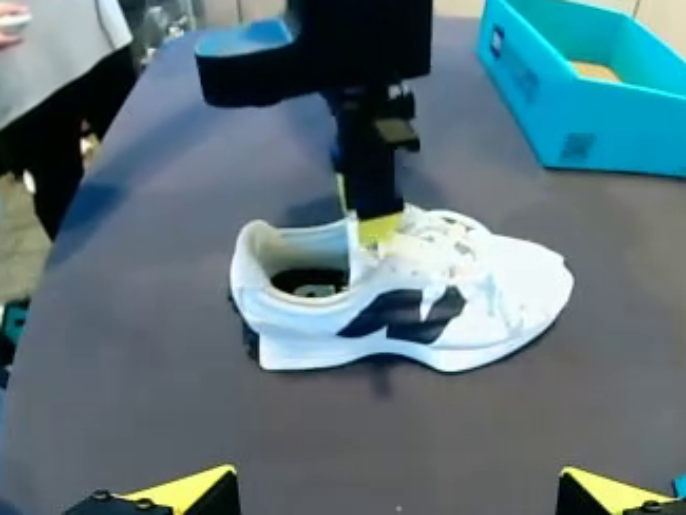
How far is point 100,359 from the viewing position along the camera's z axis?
38.5cm

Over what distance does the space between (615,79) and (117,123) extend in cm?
92.6

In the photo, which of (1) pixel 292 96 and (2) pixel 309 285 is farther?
(2) pixel 309 285

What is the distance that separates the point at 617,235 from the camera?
0.456m

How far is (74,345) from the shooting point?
15.61 inches

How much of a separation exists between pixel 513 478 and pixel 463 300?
148 millimetres

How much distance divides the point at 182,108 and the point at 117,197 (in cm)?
21.0

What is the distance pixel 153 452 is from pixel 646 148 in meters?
0.676

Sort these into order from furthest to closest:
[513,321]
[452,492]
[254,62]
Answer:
[513,321], [452,492], [254,62]

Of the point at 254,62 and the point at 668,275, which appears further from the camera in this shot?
the point at 668,275

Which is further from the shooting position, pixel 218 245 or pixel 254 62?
pixel 218 245

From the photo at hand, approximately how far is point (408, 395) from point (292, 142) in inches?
14.68

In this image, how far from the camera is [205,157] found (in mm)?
574

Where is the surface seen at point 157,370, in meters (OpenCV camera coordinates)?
(-0.173, 0.098, 0.375)

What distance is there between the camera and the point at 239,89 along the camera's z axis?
0.192 meters

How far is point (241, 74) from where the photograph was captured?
0.618ft

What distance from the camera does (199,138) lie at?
606 mm

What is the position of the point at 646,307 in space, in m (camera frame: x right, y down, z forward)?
(0.319, 0.044, 0.389)

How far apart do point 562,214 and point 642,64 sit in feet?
1.501

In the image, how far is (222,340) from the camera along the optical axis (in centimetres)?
39.2

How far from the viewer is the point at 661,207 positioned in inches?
19.18

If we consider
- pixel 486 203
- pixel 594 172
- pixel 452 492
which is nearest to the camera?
pixel 452 492

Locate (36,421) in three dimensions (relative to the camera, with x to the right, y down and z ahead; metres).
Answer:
(-0.311, 0.146, 0.343)
